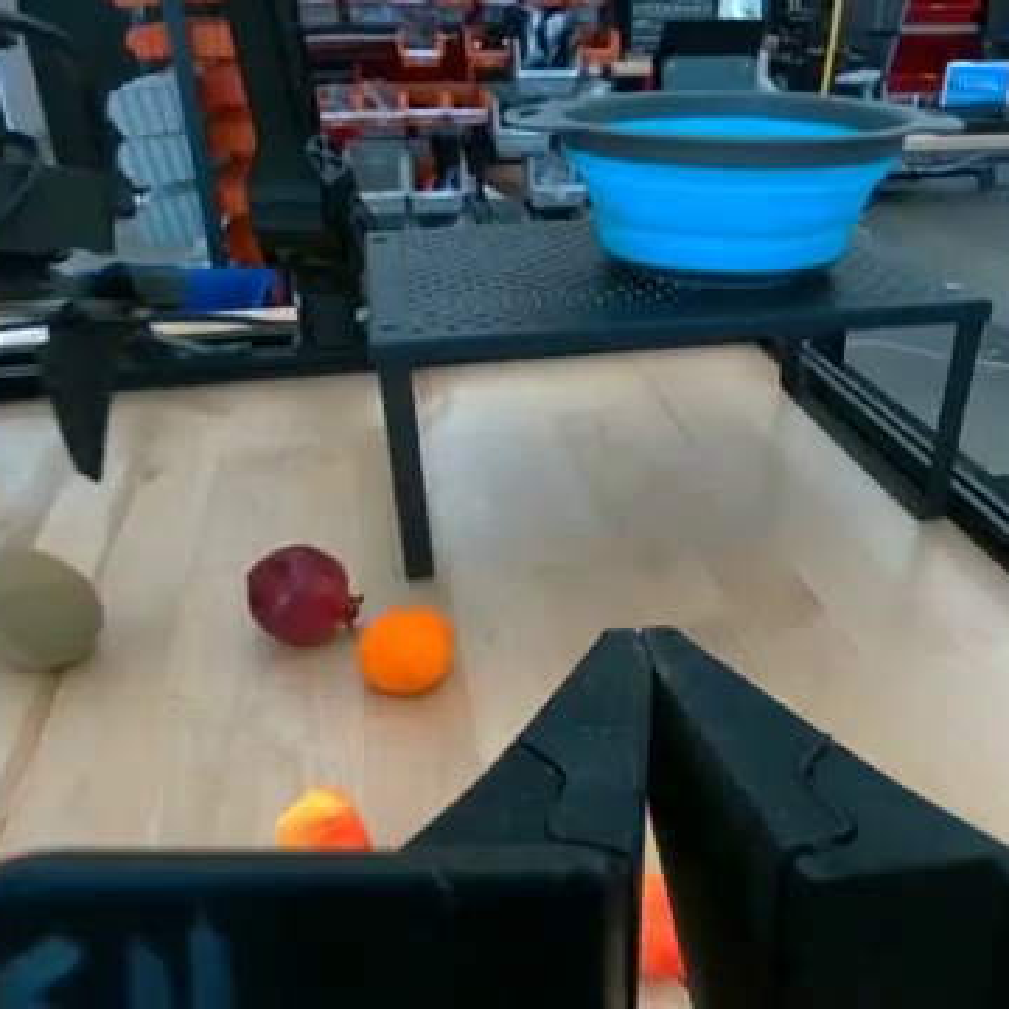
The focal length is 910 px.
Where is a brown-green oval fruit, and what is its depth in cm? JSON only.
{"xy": [29, 603], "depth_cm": 41.0}
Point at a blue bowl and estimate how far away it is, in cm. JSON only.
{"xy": [732, 177], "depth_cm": 43.0}
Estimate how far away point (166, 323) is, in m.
0.85
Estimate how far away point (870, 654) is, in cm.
43.4
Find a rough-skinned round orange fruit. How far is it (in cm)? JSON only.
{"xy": [405, 643], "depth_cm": 40.6}
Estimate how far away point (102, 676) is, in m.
0.42
